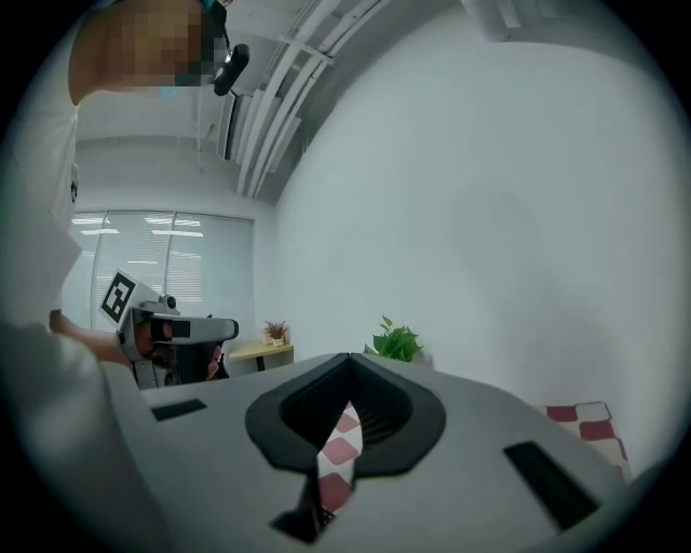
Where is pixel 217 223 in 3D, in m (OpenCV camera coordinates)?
(-1.684, -0.667, 1.722)

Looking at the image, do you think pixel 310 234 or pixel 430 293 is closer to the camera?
pixel 430 293

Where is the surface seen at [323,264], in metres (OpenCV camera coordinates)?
(-0.158, -0.067, 1.020)

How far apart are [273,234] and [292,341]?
4.765ft

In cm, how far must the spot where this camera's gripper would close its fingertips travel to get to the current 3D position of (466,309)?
45.7

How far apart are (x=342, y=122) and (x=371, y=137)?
43.9cm

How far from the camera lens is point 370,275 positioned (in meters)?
0.702

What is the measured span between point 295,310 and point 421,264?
1.198m

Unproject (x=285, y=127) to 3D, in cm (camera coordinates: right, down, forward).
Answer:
(-57.6, -134.8, 114.4)

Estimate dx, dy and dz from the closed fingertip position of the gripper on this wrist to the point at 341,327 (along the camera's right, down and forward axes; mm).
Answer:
(-29, 235, 755)

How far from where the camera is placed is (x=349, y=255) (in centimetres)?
81.8

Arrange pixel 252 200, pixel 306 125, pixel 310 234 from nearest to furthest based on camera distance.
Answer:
pixel 310 234 < pixel 306 125 < pixel 252 200

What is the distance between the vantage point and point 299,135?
1536mm

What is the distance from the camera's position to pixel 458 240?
1.380 feet

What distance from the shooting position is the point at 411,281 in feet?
1.791

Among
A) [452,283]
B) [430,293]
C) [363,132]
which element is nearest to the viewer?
[452,283]

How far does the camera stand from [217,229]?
1712 millimetres

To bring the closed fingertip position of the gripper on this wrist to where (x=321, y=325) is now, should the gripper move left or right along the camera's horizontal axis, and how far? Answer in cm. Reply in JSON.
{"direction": "left", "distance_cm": 17.2}

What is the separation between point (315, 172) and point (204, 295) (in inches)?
70.43

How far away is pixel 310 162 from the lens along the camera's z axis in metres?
1.249

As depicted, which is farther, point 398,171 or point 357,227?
point 357,227

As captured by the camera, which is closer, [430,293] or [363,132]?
[430,293]

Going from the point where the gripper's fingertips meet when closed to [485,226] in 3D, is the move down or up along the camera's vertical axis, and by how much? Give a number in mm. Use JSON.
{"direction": "up", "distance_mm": 185}

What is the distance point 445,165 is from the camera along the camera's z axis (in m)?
0.427

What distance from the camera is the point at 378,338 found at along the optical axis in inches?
20.84

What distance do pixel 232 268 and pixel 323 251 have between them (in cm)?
147.5

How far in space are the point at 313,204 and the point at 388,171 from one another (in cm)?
69.0
